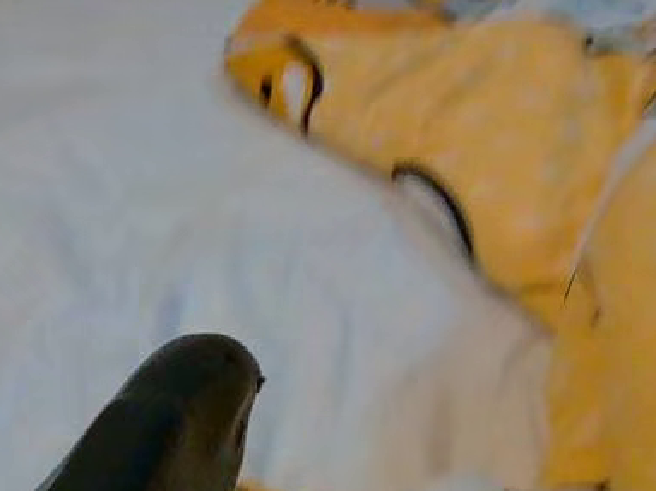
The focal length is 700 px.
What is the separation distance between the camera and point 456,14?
1.556 ft

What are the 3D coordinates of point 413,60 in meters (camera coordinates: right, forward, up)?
(0.046, 0.384, 0.099)

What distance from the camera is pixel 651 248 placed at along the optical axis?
0.164 metres

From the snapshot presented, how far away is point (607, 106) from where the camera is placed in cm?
30.4

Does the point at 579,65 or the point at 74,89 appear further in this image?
the point at 74,89

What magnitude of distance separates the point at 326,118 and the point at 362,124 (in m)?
0.024

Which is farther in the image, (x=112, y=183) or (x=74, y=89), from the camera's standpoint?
(x=74, y=89)

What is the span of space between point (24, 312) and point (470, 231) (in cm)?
18.6

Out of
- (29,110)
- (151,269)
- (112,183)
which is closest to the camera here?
(151,269)

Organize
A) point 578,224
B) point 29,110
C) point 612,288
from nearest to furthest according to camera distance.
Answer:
point 612,288 < point 578,224 < point 29,110

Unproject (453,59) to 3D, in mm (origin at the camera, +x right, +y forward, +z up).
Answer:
(66, 373, 98)

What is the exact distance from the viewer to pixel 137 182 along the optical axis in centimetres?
37.5

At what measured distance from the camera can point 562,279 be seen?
24.9 cm

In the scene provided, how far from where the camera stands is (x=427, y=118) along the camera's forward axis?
33.7cm

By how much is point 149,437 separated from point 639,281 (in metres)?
0.127

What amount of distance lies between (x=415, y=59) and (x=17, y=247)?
21.9cm

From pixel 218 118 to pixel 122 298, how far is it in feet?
0.494

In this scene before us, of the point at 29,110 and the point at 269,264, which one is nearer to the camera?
the point at 269,264

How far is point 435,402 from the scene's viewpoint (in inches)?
9.51

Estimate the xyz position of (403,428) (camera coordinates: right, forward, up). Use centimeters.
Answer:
(2.6, 23.5, -6.3)

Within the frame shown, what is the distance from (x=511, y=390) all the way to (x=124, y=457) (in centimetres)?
19.1

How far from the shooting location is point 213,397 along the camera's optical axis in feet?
0.282

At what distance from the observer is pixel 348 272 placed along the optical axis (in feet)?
0.963
